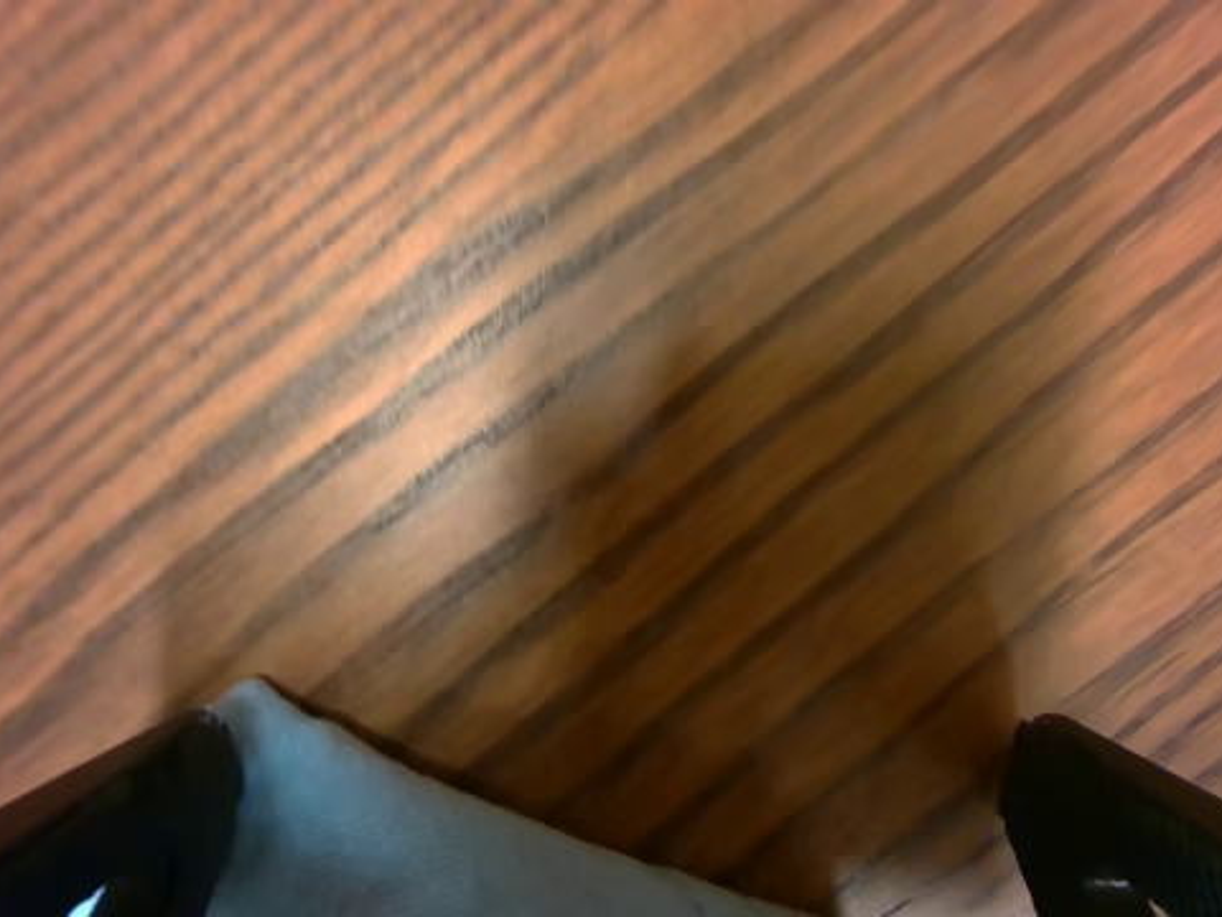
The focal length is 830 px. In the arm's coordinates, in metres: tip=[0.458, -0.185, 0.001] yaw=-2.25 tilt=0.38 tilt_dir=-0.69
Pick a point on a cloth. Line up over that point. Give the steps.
Cloth: at (362, 841)
Going straight down, the gripper lands at: (617, 741)
Error right in the image ≈ -0.029 m
Error up in the image ≈ -0.010 m
Image right, in the arm's axes = (cos(yaw), sin(yaw)) = (cos(-2.25), sin(-2.25)) = (-0.628, -0.778)
Image up, in the arm's axes = (-sin(yaw), cos(yaw)) = (0.778, -0.628)
Move = error right × image right + error up × image up = -0.029 × (-0.628, -0.778) + (-0.010) × (0.778, -0.628) = (0.010, 0.029) m
Target = tip + move = (0.458, -0.185) + (0.010, 0.029) = (0.468, -0.156) m
Distance to move = √(0.010² + 0.029²) = 0.031 m
Lined up before moving (within 0.02 m)? 0.031 ≥ 0.02, so no
